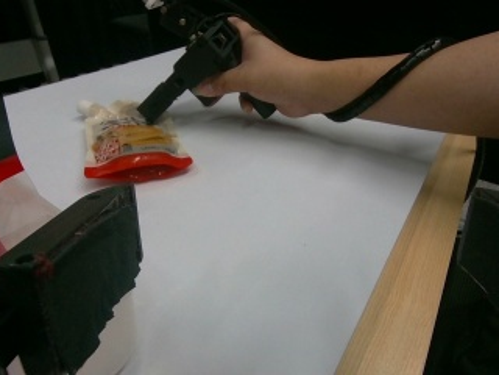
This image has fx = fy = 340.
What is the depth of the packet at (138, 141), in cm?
33.3
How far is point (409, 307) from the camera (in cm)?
22.9
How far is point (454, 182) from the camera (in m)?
0.361
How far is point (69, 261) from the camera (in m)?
0.064
